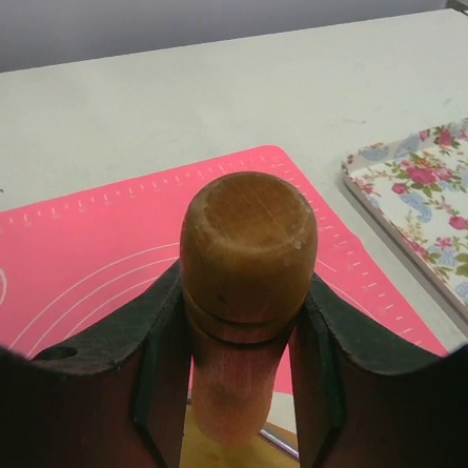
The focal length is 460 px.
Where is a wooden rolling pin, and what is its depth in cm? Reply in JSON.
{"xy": [249, 221], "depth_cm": 8.6}
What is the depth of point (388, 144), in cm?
40.7
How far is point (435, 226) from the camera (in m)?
0.359
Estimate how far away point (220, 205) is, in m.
0.088
